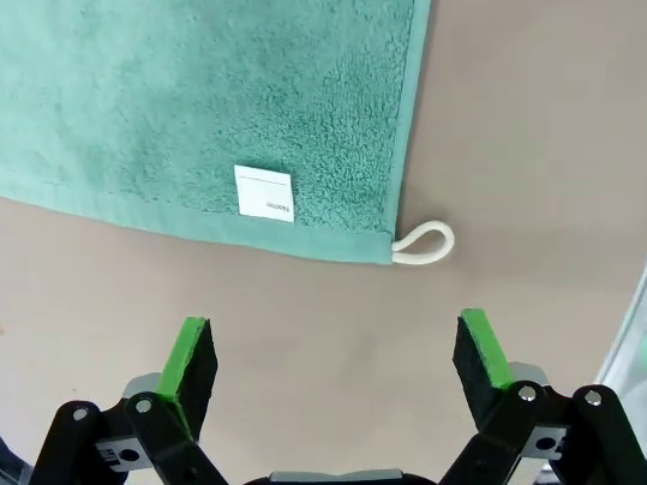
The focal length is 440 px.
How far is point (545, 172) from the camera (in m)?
0.204
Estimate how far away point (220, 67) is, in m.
0.213
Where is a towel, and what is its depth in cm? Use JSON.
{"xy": [153, 52], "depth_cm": 21.5}
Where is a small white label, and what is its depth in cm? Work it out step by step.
Position in the image: (265, 196)
Edge pixels: (238, 190), (292, 197)
Apparent size = √((292 - 238)² + (197 - 190)²) = 54 px
Actual size ≈ 3.0 cm
Depth = focal length · actual size / apparent size = 440 · 3.0 / 54 = 24.4 cm
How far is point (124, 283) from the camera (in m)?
0.267
